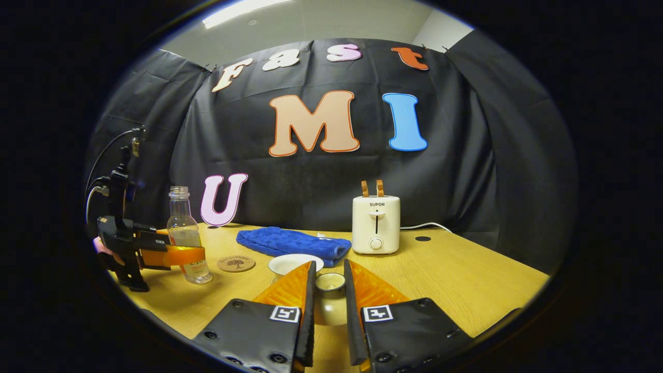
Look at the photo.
- distance from the spot at pixel <360, 195> to the teacup lid at <330, 284> (m): 0.591
- the white toaster at <376, 224>–the round coaster at <235, 263> distance (m): 0.368
- line length the spot at pixel <225, 147> to the blue cloth at <287, 242> (m): 0.688
- the spot at pixel <373, 278> range from camera (m): 0.104
